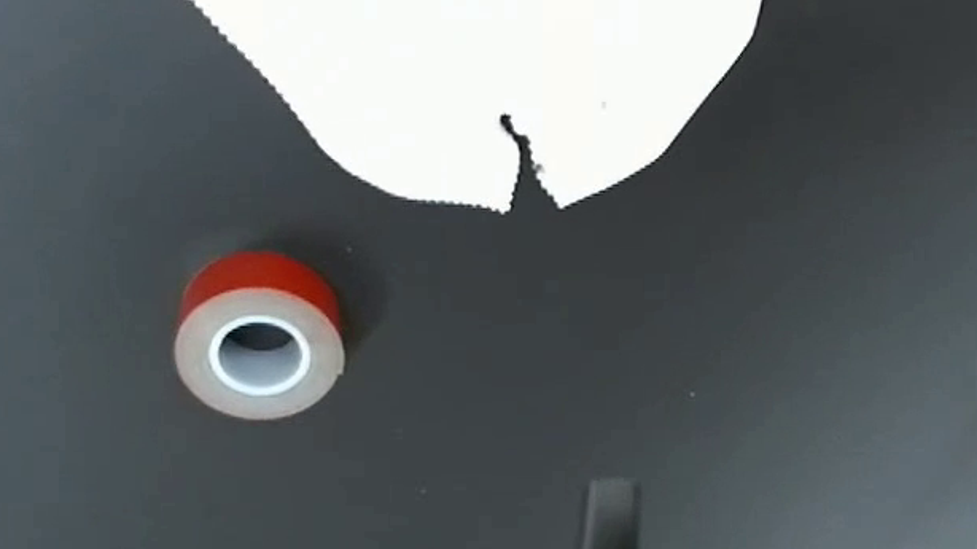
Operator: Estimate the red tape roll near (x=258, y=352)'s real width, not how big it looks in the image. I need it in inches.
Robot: Approx. 1.9 in
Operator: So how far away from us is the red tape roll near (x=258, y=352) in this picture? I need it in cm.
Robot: Approx. 38.9 cm
